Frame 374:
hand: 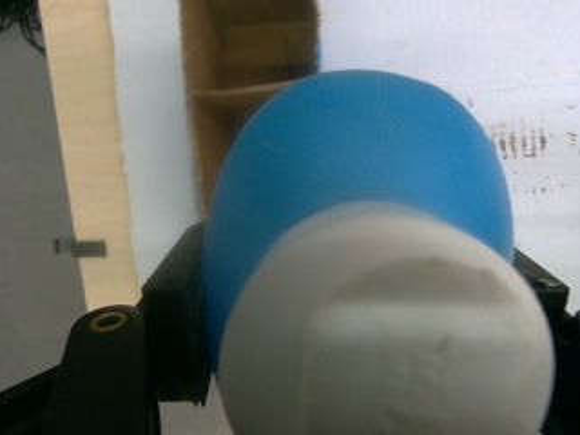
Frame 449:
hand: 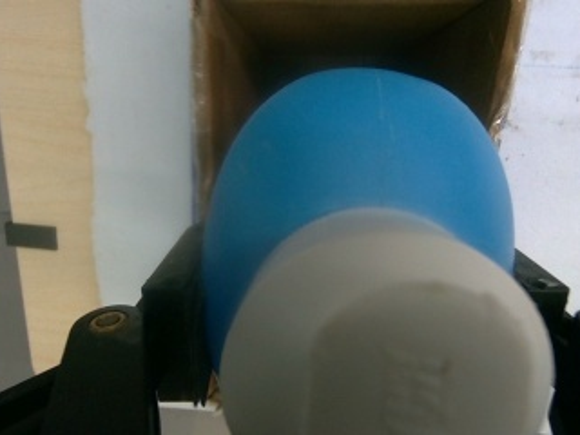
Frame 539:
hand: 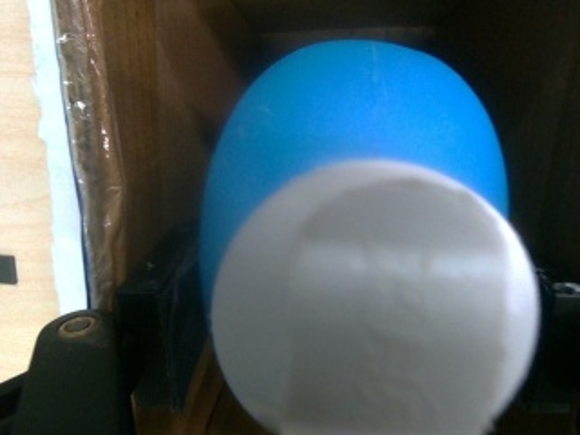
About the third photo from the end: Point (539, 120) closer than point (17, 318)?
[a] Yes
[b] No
a
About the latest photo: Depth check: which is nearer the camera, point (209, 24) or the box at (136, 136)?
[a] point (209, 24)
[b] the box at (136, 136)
b
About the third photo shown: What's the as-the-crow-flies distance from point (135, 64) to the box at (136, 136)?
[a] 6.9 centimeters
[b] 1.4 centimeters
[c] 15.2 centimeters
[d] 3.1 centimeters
b
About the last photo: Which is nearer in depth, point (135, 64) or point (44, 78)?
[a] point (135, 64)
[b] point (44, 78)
a
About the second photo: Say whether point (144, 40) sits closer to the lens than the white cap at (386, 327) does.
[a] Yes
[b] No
b
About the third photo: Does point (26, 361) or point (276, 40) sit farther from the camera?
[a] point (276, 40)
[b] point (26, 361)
b
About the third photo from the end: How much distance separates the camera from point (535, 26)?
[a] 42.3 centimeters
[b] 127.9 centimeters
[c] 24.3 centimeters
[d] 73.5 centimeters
a
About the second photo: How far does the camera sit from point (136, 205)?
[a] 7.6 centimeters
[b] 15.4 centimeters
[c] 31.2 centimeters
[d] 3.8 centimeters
c
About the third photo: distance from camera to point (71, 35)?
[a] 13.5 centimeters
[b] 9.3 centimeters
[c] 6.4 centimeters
c
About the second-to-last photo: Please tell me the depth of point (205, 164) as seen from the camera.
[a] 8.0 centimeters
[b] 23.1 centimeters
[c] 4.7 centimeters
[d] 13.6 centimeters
d
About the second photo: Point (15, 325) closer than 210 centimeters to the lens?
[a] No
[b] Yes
b
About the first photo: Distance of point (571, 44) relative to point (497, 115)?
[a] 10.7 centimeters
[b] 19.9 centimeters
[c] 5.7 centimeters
a
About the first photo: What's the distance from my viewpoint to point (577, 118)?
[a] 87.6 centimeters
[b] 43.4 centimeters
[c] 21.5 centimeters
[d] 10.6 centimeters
b
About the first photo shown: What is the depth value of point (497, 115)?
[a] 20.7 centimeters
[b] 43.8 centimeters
b
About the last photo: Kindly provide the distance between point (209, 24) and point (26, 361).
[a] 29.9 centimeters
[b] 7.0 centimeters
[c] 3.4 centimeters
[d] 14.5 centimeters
a
